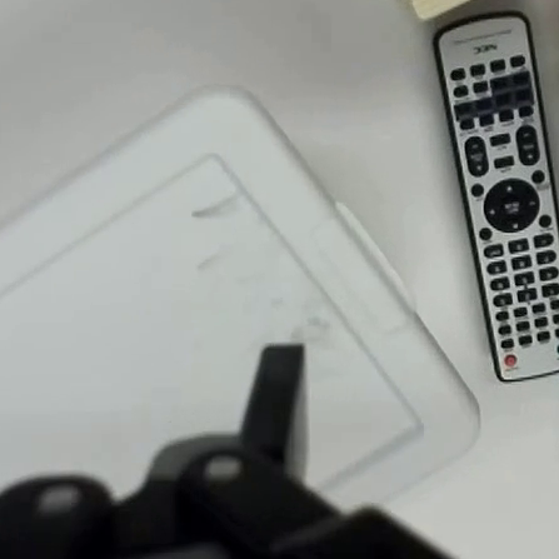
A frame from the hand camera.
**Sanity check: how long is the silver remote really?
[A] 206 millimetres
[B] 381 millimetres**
[A]

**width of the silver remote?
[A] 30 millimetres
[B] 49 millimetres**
[B]

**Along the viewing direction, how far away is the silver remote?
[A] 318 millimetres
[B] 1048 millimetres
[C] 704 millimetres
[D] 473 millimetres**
[D]

